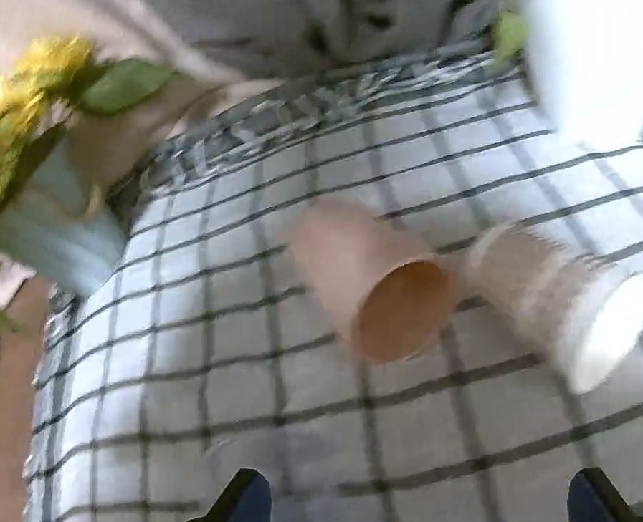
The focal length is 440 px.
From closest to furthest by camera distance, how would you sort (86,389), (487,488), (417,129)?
1. (487,488)
2. (86,389)
3. (417,129)

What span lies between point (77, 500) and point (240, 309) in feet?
0.731

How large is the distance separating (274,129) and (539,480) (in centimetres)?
44.7

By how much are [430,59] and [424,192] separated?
0.669 ft

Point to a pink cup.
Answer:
[373, 290]

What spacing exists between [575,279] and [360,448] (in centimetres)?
15.4

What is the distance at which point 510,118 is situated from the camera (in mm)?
397

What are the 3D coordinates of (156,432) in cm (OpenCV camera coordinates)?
(-13.3, 12.3, 30.7)

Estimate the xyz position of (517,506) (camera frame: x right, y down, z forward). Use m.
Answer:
(0.098, 0.125, 0.184)

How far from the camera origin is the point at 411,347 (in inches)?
10.49

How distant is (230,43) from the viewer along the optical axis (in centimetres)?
48.4

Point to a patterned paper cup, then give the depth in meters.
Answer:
(563, 301), 0.188 meters

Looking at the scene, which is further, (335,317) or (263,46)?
(263,46)

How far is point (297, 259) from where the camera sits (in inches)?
12.12

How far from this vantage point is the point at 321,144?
47.2 cm

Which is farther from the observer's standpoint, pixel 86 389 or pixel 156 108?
pixel 156 108

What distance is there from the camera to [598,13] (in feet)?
0.770

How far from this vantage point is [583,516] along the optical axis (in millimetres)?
80

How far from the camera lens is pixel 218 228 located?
17.40 inches
